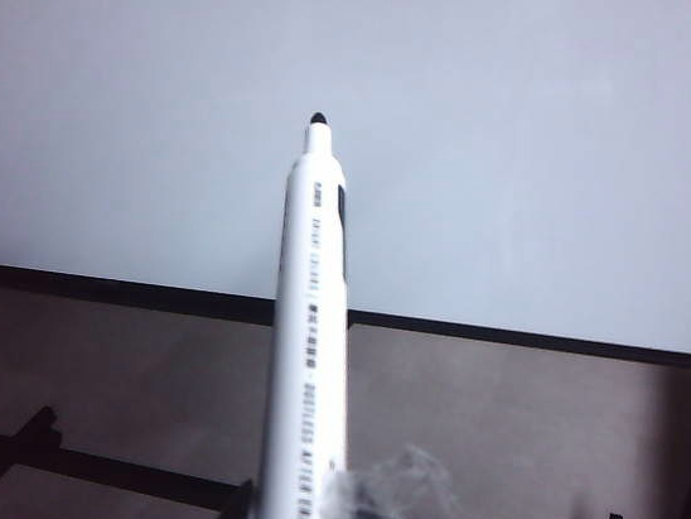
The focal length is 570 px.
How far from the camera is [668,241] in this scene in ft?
1.44

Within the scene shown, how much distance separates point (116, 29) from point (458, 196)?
1.061 feet

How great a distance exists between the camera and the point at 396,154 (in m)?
0.47

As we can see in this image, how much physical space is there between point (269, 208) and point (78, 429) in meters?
1.15

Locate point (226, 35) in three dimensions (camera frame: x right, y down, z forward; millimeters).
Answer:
(-96, -180, 470)

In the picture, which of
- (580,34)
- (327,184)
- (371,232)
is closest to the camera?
(327,184)

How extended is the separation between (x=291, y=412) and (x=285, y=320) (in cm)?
2.0

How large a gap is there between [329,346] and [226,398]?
4.646 ft

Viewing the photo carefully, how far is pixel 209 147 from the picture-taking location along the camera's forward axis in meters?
0.53

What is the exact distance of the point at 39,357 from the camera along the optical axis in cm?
168.7

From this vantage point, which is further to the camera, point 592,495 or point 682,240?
point 592,495

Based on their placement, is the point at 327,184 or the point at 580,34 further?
the point at 580,34

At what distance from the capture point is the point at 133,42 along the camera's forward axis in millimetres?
501

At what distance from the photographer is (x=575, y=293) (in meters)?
0.48

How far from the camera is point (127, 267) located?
0.64 meters

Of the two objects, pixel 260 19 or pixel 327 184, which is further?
pixel 260 19

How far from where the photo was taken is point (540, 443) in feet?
4.07

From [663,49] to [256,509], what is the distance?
15.87 inches

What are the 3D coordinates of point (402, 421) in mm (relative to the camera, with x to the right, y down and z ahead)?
(135, 380, 1342)

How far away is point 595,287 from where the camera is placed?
0.47 meters

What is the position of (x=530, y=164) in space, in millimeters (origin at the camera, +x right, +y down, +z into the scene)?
(143, -73, 443)

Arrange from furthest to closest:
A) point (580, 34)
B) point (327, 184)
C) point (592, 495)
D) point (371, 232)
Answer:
point (592, 495)
point (371, 232)
point (580, 34)
point (327, 184)

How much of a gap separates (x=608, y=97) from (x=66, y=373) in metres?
1.60
